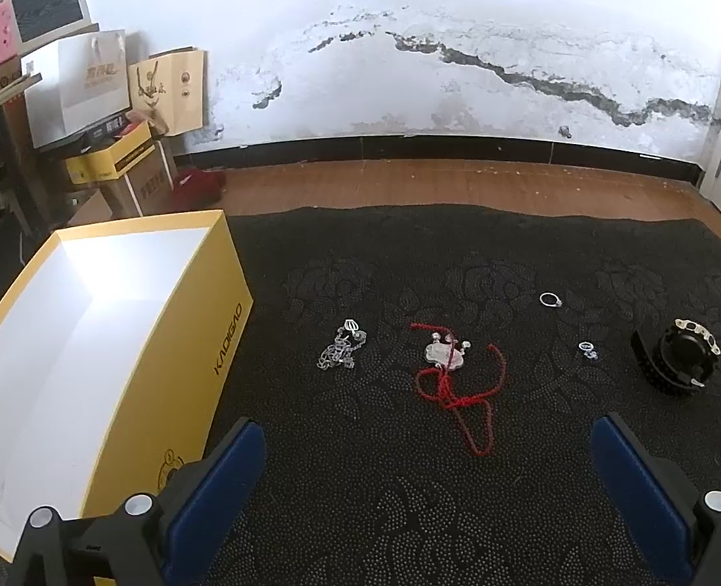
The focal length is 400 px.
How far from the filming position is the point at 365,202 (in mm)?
1353

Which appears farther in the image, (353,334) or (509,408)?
(353,334)

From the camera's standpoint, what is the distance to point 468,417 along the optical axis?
0.914ft

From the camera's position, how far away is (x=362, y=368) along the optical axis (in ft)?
1.06

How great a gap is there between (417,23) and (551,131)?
0.69 m

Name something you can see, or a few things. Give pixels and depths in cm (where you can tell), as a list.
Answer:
- small earring [587, 349]: 30.5 cm
- black patterned cloth [423, 535]: 21.8 cm
- open yellow box [213, 339]: 30.1 cm
- silver pendant [443, 353]: 31.6 cm
- silver ring [549, 300]
- silver chain [341, 346]

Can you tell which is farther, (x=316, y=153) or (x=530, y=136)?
(x=316, y=153)

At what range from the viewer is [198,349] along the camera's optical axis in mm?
278

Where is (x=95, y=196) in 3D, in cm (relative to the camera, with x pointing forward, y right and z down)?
(107.2, -87.1, -31.2)

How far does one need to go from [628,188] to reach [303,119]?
4.465ft

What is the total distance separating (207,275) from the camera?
0.962 ft

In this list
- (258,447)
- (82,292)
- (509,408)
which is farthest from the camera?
(82,292)

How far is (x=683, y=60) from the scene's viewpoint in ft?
3.41

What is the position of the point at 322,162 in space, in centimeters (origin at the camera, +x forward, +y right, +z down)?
(161.7, -16.9, -54.1)

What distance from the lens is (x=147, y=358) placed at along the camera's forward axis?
0.700 ft

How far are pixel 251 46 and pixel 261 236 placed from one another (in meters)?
1.24

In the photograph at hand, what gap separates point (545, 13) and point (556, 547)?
157.7 cm

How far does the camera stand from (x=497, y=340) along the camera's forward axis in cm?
32.7
